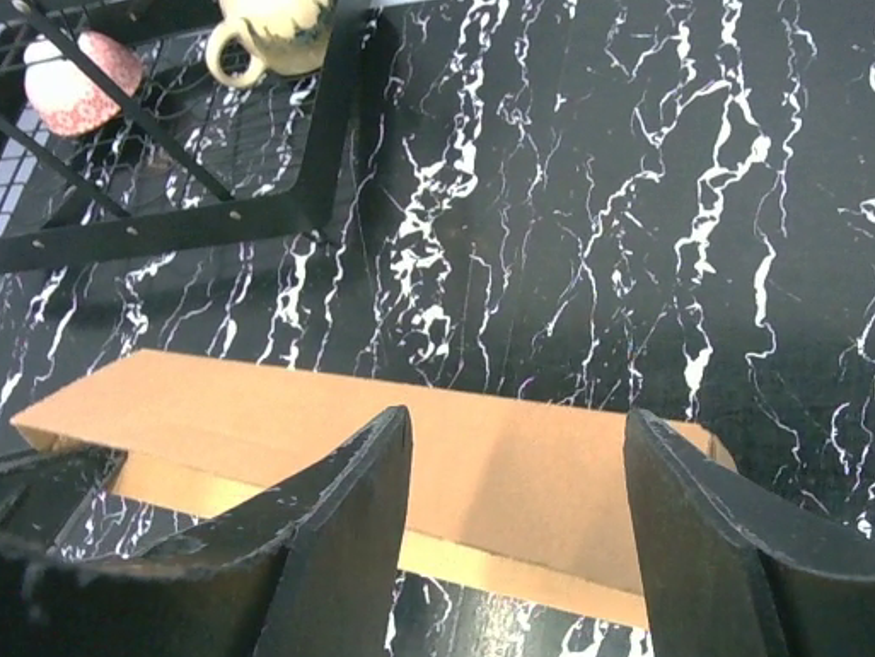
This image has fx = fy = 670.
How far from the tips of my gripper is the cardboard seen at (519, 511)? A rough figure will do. 5 cm
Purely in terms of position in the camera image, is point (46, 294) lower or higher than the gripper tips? higher
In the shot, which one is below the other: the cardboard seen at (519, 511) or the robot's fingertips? the cardboard seen at (519, 511)
